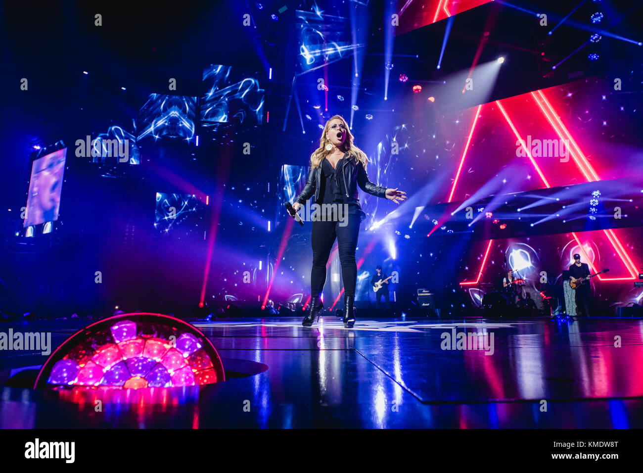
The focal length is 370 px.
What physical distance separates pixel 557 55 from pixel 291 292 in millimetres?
8212

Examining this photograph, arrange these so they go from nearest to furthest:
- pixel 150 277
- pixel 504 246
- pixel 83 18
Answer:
1. pixel 83 18
2. pixel 150 277
3. pixel 504 246

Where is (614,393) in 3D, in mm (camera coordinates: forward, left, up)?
(757, -593, -317)

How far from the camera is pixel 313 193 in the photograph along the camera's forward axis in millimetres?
3430

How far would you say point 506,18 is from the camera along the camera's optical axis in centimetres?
631

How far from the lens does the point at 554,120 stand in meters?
10.2

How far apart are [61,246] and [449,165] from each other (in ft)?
36.0

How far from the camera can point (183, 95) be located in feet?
33.9

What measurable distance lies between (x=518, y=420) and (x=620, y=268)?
12.5m

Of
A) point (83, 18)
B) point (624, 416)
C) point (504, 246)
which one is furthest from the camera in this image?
point (504, 246)

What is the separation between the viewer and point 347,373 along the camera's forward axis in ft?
3.37

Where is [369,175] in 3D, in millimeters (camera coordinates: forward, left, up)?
(11500, -1470, 1882)

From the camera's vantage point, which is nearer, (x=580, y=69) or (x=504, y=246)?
(x=580, y=69)

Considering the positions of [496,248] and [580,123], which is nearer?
[580,123]

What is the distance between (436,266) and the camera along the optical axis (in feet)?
40.7

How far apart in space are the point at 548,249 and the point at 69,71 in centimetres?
1420

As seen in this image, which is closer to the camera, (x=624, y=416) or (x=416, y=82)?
(x=624, y=416)

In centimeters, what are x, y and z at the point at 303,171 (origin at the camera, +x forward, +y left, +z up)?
(1058, 50, 184)

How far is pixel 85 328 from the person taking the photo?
3.64ft

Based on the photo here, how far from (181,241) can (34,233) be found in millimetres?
4323

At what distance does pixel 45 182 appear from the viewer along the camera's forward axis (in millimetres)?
10609

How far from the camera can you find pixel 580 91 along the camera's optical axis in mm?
9914

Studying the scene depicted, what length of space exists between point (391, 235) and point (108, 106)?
8.93 metres
